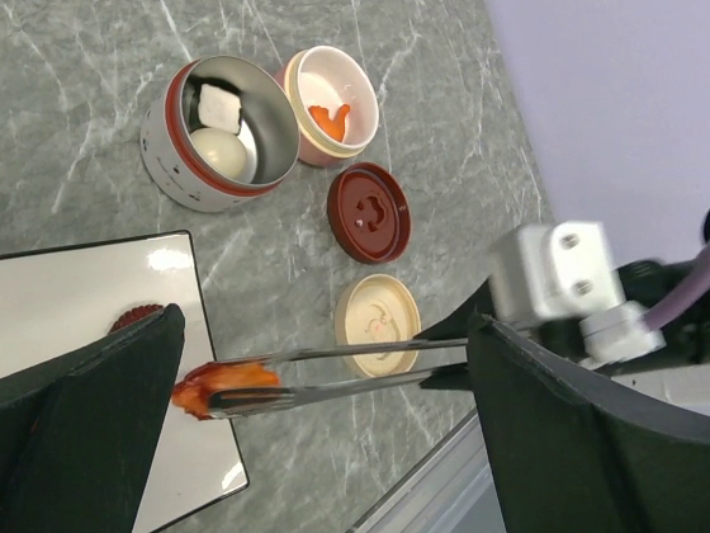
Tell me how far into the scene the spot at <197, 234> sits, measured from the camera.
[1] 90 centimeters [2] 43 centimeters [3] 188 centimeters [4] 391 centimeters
[2] 43 centimeters
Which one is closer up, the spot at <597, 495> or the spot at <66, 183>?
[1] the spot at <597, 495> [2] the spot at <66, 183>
[1] the spot at <597, 495>
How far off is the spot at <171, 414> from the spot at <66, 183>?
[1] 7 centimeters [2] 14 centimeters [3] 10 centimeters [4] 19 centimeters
[4] 19 centimeters
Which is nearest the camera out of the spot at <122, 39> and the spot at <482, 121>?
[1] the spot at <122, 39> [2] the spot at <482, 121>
[1] the spot at <122, 39>
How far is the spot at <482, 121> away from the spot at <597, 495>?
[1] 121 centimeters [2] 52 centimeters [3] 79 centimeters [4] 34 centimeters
[3] 79 centimeters
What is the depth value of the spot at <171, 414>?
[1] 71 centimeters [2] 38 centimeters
[2] 38 centimeters
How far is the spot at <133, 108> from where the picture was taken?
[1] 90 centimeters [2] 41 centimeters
[2] 41 centimeters
